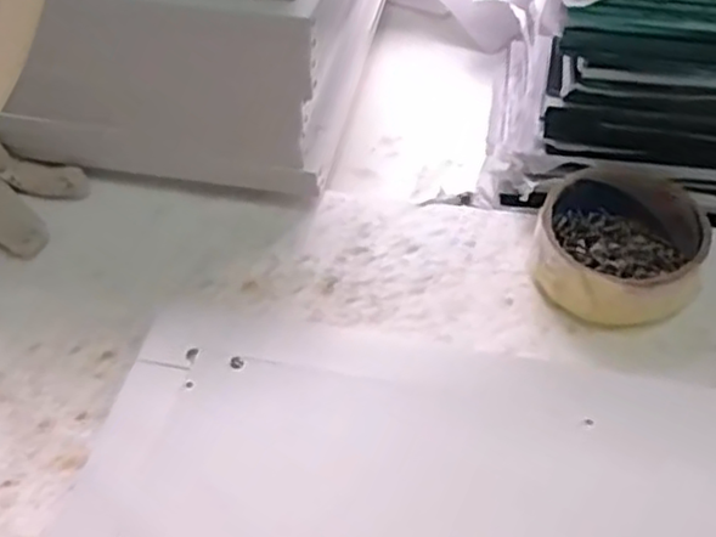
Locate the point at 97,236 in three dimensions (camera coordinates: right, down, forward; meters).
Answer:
(-0.150, -0.019, 0.472)

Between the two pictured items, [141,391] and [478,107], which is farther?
[478,107]

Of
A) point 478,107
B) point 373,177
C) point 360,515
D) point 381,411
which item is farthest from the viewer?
point 478,107

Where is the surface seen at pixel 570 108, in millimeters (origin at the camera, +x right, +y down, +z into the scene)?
(119, -90, 462)

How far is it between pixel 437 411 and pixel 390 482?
44mm

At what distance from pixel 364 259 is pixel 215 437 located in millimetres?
141

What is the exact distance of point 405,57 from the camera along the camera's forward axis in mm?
627

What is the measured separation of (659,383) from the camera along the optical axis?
39.8cm

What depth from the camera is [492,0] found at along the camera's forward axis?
0.61 meters

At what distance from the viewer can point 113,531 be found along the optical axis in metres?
0.33

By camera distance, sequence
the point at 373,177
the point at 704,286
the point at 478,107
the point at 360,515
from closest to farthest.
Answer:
the point at 360,515 < the point at 704,286 < the point at 373,177 < the point at 478,107

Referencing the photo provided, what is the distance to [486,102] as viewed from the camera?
0.59 metres

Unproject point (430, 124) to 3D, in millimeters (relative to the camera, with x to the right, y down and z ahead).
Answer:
(50, -99, 566)

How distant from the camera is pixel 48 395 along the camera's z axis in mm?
396

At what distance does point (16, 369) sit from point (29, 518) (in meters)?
0.08

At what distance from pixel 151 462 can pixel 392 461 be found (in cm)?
10.5

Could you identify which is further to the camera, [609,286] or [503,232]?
[503,232]

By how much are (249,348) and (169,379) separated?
43 mm

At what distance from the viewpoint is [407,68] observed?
615mm

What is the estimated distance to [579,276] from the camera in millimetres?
410

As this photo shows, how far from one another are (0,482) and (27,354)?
2.83 inches

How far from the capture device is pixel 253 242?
1.542 ft
